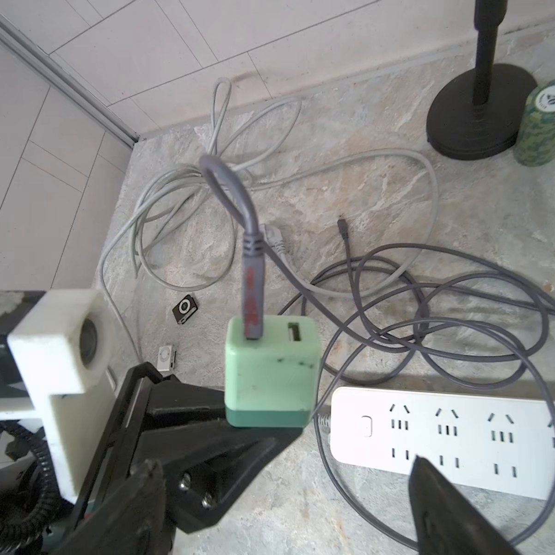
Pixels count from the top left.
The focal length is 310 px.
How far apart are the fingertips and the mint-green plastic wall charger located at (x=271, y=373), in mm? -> 46
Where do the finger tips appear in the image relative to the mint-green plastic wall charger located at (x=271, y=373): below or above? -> below
